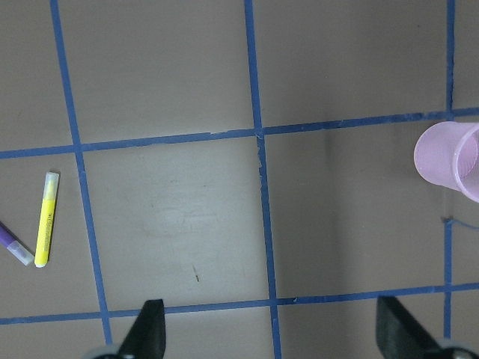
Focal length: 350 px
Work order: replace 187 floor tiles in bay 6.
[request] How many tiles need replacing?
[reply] The work order calls for replacing 187 floor tiles.
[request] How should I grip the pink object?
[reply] Gently, around its sides
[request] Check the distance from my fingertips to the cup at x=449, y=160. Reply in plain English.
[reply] roughly 29.3 cm
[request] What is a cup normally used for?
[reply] It is normally used for holding drinks.
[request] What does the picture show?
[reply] A grey surface divided by blue lines holds a slim yellow object, a small dark purple one with a pale end, and a pink cup at the right edge, with dark gripper tips at the bottom.
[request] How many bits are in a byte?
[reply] Eight bits
